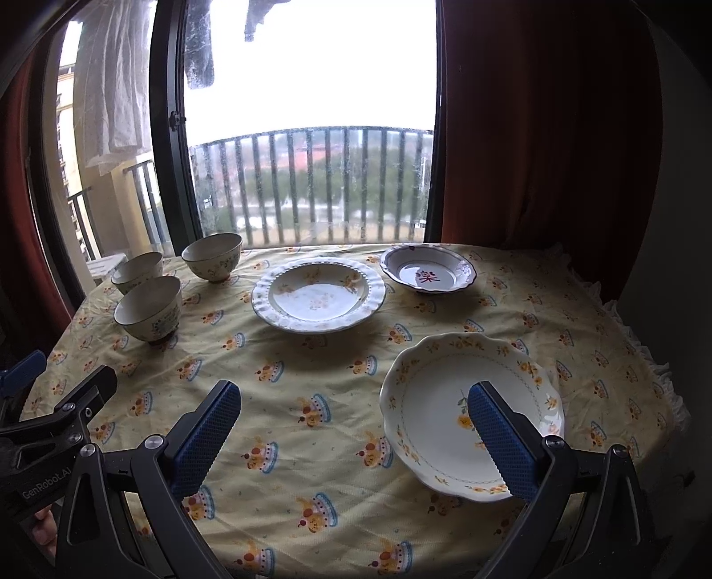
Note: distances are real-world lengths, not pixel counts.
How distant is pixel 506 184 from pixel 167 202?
0.892 meters

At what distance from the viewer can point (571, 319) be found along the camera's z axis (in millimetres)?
397

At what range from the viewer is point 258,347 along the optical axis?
35.5cm

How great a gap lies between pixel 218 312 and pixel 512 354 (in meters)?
0.443

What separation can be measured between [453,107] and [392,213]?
36.4 centimetres

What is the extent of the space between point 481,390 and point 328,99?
2.446 feet

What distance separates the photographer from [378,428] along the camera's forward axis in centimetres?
26.7

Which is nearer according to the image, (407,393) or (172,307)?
(407,393)

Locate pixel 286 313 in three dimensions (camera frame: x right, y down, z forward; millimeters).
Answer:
(-99, 11, 397)

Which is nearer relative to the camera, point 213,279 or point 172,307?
point 172,307

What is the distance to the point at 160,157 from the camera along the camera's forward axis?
0.537 metres

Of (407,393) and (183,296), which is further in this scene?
(183,296)

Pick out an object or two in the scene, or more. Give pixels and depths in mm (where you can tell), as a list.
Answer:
- window [297, 96]
- yellow crown-patterned tablecloth [312, 379]: 315 mm
- scalloped yellow-flowered plate [445, 419]: 270 mm
- ribbed white plate [318, 293]: 452 mm

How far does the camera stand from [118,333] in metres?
0.360

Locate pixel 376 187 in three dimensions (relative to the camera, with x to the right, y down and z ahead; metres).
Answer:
(0.062, -0.332, 0.717)

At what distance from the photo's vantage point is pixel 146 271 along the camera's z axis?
46.2cm

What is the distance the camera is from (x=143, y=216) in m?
1.961

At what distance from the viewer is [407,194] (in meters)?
0.730
